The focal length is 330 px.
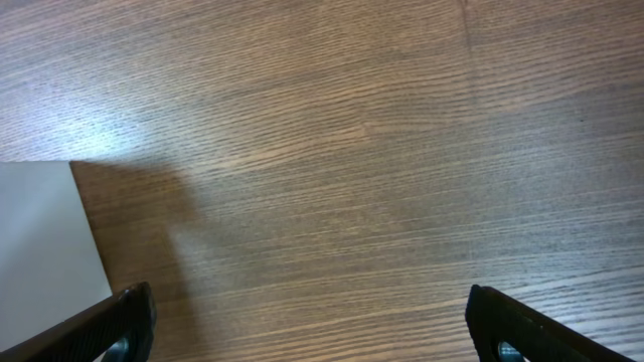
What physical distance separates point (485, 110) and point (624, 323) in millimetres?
172

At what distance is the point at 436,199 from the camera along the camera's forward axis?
0.726 feet

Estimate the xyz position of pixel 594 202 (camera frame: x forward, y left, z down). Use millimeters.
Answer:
(213, -181, 15)

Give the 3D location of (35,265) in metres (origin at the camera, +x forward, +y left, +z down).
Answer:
(0.194, 0.170, 0.052)

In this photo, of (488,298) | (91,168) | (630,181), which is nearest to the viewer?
(488,298)

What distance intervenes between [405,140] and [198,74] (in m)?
0.150

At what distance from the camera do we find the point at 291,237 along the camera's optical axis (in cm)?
23.2

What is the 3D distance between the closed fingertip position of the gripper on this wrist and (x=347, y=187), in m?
0.135

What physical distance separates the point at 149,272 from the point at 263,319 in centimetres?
9.2

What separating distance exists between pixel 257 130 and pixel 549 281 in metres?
0.225

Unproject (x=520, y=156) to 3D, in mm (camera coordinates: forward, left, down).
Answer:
(214, -133, -16)

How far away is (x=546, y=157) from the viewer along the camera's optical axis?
0.213 m

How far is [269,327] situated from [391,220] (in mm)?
119

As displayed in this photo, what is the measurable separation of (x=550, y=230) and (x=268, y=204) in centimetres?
19.3

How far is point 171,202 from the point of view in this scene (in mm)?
237

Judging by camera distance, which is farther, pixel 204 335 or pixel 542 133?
pixel 204 335

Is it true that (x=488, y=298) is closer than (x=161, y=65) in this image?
Yes

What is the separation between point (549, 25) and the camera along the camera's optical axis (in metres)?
0.206

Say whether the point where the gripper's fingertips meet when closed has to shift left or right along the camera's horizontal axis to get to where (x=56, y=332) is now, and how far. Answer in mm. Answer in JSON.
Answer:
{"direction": "left", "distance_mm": 51}

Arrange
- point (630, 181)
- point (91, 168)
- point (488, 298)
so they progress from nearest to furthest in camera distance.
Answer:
point (488, 298), point (630, 181), point (91, 168)

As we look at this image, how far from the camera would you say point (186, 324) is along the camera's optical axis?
0.245 meters

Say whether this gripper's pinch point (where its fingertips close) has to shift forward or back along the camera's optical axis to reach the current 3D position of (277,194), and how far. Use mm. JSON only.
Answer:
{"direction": "forward", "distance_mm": 135}

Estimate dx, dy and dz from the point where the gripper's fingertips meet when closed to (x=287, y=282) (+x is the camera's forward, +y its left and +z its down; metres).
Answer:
(0.140, 0.023, 0.039)

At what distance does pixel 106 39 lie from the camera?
0.757ft

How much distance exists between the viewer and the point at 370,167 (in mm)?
223

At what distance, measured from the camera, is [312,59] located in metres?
0.220

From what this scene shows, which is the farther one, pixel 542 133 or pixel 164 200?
pixel 164 200
